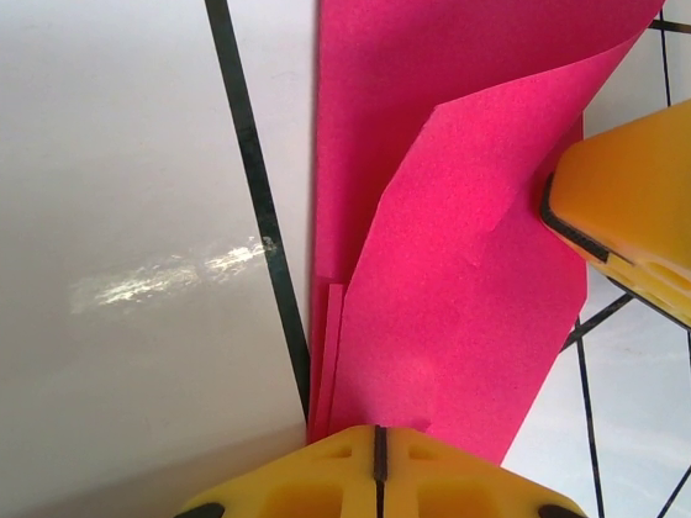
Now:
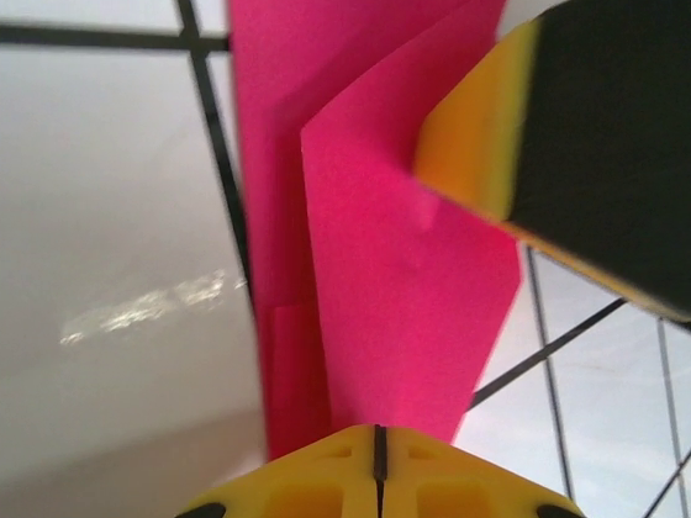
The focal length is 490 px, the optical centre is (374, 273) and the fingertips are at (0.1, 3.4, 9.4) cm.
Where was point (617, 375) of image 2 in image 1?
[645, 357]
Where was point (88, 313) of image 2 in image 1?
[81, 282]
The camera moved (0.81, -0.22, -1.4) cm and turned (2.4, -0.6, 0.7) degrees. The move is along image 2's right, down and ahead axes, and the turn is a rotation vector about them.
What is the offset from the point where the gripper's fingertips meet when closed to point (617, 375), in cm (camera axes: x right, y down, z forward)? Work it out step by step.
Same point in image 1: (645, 357)
Lens distortion: small
Without the rotation = (645, 357) rotated by (-2.4, 0.6, -0.7) degrees = (655, 375)
Disparity in x = 655 − 617 = 38 px
Pixels from centre = 655 − 374 = 281 px
Depth = (focal length × move right − pixels from centre × move ahead) / disparity = (490 × 0.81 − 281 × (-1.4)) / 38 = (396.9 − (-393.4)) / 38 = 790.3 / 38 = 20.8 cm
Right of the camera = (x − centre x) × depth / focal length = (617 − 374) × 20.8 / 490 = 10.3 cm
Down from the camera = (y − centre y) × depth / focal length = (375 − 273) × 20.8 / 490 = 4.3 cm
From the fingertips = (right, down, depth) − fingertips = (10.3, 4.3, 20.8) − (0.1, 3.4, 9.4) = (10.2, 0.9, 11.4) cm
Would the fingertips close on that exact spot? no
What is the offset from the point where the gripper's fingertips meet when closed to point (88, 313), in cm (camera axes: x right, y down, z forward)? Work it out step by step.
Same point in image 1: (81, 282)
Lens distortion: small
Without the rotation = (81, 282) rotated by (-2.4, 0.6, -0.7) degrees = (88, 306)
Disparity in y = 306 − 313 = -7 px, too small to triangulate
Depth ≈ 8.1 cm
Right of the camera = (x − centre x) × depth / focal length = (88 − 374) × 8.1 / 490 = -4.7 cm
Down from the camera = (y − centre y) × depth / focal length = (313 − 273) × 8.1 / 490 = 0.7 cm
From the fingertips = (right, down, depth) − fingertips = (-4.7, 0.7, 8.1) − (0.1, 3.4, 9.4) = (-4.8, -2.7, -1.3) cm
Would the fingertips close on that exact spot? no
